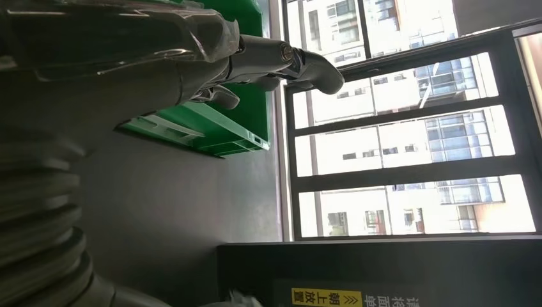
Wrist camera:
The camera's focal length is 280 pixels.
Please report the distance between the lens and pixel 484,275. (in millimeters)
262 millimeters
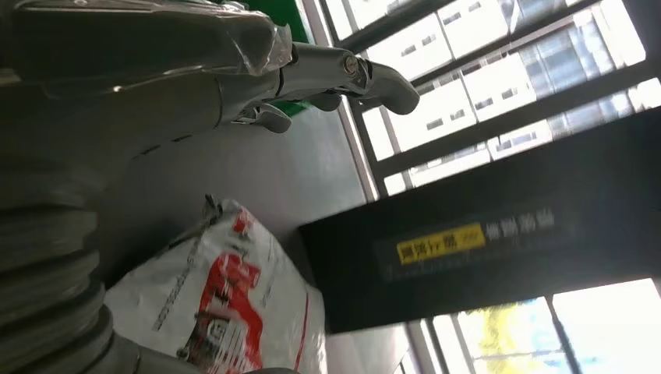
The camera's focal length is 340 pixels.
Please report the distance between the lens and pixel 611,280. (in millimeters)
260 millimeters
